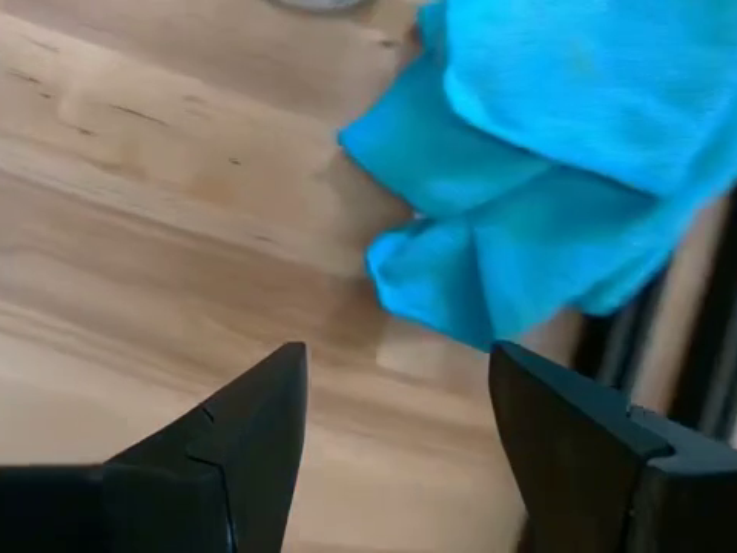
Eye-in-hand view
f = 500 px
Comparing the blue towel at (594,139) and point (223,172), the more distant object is point (223,172).
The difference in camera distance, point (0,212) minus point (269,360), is 9.8 centimetres.
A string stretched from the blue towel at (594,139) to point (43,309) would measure 22.0 centimetres.
